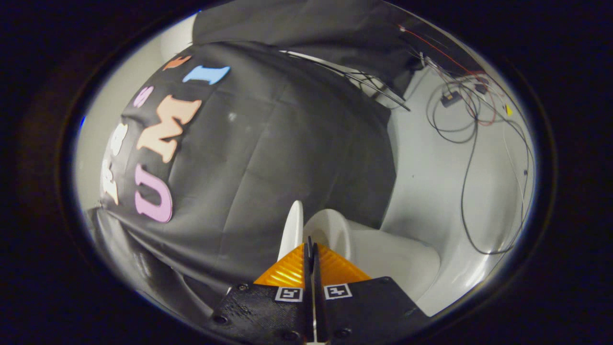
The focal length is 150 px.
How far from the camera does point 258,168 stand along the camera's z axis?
52.2 centimetres

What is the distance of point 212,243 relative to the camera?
504 mm

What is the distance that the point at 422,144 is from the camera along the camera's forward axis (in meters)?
0.531

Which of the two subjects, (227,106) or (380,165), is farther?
(380,165)

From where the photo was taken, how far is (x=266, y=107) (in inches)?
20.48

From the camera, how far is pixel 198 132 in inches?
18.85

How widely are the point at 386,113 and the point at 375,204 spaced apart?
0.580m

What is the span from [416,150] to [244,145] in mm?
713

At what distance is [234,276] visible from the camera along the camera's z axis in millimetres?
505

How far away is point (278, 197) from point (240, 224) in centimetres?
20.0

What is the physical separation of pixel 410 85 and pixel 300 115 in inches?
30.23

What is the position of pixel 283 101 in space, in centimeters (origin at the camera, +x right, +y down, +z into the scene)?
(-10.6, -33.1, 52.9)

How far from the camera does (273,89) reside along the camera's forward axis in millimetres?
520

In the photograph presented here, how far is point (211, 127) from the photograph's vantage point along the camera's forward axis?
0.489m

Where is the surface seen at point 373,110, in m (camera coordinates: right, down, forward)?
(0.319, -0.380, 0.671)
